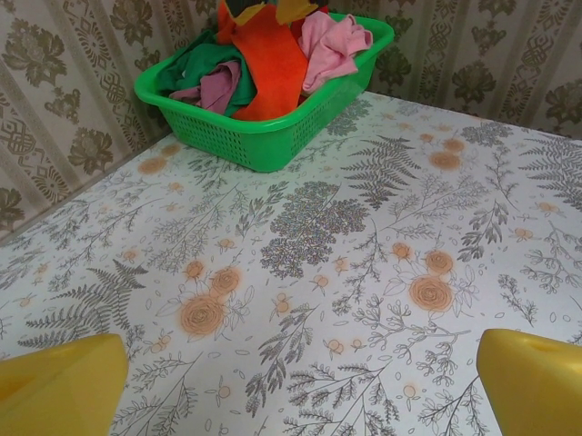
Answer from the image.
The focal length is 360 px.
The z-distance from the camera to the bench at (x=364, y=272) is 35.8 cm.
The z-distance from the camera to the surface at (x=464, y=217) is 40.2 cm.
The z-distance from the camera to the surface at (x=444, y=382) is 28.0 cm.
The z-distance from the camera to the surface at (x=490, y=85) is 56.3 cm.
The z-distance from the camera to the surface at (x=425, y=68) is 60.5 cm.
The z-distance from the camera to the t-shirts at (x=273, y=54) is 43.2 cm.
